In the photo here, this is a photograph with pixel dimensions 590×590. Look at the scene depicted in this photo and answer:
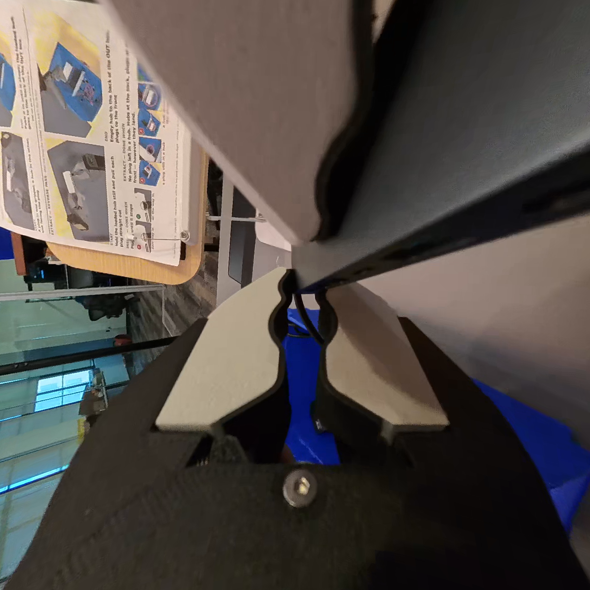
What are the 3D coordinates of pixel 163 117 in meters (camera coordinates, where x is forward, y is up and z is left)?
(0.340, 0.212, 0.157)

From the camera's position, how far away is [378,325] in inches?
3.54

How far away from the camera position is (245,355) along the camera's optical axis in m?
0.080

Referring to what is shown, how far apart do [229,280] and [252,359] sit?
63.8 cm

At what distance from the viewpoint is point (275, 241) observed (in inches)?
20.14

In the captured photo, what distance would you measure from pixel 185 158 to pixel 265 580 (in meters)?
0.379

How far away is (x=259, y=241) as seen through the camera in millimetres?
566

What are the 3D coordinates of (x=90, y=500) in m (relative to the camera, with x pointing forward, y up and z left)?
(0.053, -0.037, 0.037)

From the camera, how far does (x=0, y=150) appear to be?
0.409 metres

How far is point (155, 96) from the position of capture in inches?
13.21

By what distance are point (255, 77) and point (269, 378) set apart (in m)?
0.063

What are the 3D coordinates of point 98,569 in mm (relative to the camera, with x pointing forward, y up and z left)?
(42, -39, 28)

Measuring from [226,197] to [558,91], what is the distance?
2.318 feet

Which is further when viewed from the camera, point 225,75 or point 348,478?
point 348,478

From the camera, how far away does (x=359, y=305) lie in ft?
0.325

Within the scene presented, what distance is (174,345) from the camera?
0.277 feet

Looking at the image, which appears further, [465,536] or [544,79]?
[465,536]

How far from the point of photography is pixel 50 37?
334mm

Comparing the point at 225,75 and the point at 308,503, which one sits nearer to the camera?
the point at 225,75

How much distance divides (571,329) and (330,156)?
0.270 meters

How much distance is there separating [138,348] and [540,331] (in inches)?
75.74
